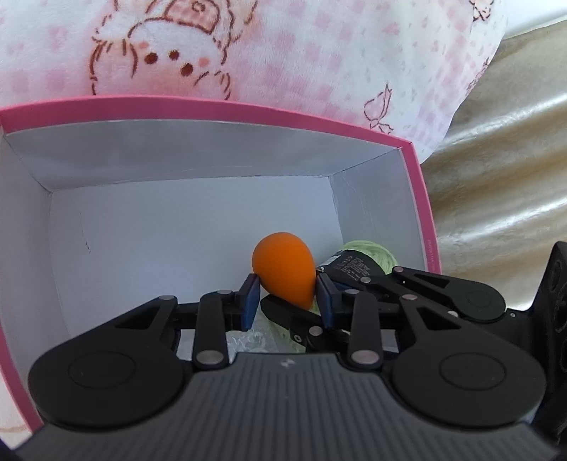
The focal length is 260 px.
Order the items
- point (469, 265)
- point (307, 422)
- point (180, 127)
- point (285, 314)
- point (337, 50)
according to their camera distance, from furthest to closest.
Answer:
point (469, 265), point (337, 50), point (285, 314), point (180, 127), point (307, 422)

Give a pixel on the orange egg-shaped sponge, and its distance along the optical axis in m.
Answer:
(284, 270), 0.137 m

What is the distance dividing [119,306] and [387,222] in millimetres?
228

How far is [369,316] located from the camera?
79 mm

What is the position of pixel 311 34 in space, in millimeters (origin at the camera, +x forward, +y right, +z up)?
(156, 18, 134)

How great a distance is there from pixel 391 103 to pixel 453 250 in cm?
39.9

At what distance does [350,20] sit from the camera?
0.157 m

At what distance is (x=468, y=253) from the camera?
46.2 cm

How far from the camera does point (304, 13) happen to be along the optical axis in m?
0.141

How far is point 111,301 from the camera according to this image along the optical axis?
0.143 metres

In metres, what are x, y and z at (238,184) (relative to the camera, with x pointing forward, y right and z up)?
(0.214, -0.039, 0.030)

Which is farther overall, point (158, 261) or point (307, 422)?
point (158, 261)

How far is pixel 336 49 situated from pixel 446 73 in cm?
17.2

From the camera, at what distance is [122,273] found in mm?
151

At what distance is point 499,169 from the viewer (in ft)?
1.438

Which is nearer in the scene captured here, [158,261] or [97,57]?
[97,57]

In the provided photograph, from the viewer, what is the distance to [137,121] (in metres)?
0.092

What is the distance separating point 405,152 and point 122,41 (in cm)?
22.5

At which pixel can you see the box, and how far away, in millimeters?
(422, 199), 204 millimeters
